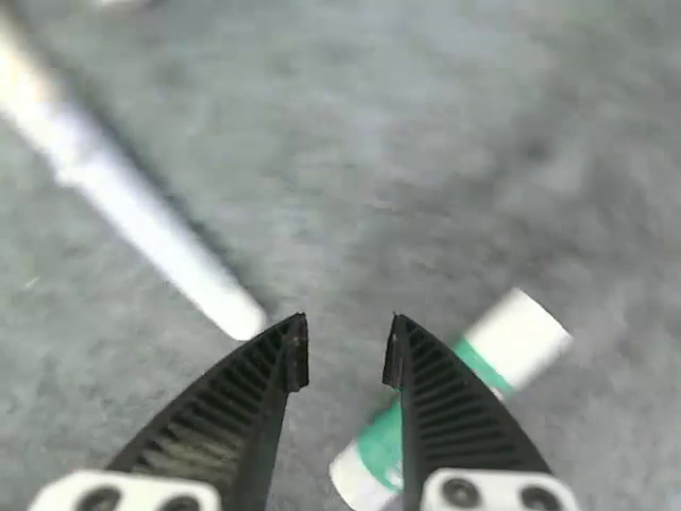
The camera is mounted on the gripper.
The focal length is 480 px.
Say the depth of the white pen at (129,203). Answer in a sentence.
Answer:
The camera is 14 centimeters from the white pen at (129,203).
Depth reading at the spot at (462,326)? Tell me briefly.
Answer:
About 16 centimeters from the camera.
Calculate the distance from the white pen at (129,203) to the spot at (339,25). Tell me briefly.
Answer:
8 centimeters
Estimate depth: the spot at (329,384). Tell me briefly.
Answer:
16 centimeters from the camera.
